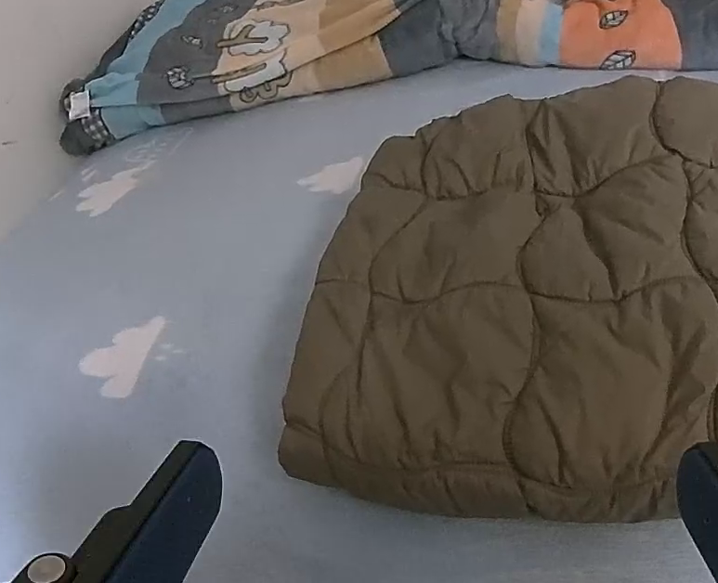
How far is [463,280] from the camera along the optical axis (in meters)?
0.324

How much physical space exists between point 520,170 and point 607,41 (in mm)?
480

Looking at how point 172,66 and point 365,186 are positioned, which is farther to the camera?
point 172,66

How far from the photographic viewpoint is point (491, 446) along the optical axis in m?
0.266

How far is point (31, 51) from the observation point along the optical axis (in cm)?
86.7

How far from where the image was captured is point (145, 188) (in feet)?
2.563

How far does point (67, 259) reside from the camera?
0.687 metres

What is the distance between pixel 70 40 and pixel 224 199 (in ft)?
2.058

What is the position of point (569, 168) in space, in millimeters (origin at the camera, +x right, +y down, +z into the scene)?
(135, -80, 346)

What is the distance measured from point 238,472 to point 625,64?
2.302 feet

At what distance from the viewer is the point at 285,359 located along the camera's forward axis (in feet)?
1.464

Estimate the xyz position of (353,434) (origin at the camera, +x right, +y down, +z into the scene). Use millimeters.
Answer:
(-4, 75, 296)

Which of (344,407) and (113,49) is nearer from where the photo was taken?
(344,407)

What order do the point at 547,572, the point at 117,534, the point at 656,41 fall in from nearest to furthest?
the point at 117,534, the point at 547,572, the point at 656,41

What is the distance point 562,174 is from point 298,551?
289 mm

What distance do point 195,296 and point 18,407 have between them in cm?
22.5

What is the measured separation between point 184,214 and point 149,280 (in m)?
0.125

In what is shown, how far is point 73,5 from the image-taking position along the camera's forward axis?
3.104ft

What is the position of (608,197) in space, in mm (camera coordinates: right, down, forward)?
(150, -58, 319)

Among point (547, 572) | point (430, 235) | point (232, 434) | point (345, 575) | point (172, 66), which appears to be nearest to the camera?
point (547, 572)

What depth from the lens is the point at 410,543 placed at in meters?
0.301

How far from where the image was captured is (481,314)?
1.007ft

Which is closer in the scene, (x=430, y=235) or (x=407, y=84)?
(x=430, y=235)
